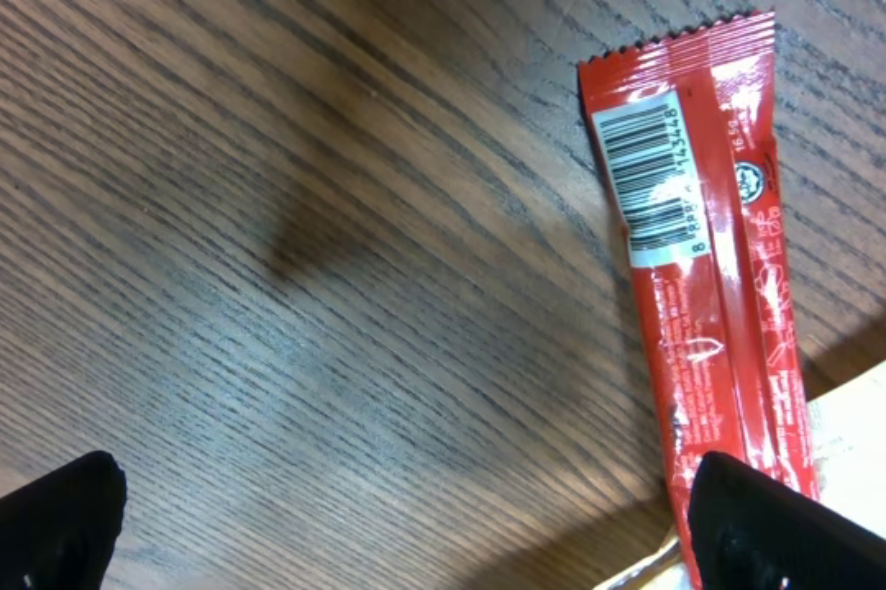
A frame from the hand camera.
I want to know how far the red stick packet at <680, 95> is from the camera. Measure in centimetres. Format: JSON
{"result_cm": 10.0}
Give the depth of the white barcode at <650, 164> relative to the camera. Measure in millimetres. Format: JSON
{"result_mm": 104}
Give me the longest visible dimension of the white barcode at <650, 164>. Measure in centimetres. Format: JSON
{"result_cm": 3.2}
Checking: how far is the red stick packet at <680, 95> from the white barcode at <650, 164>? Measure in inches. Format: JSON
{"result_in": 0.5}
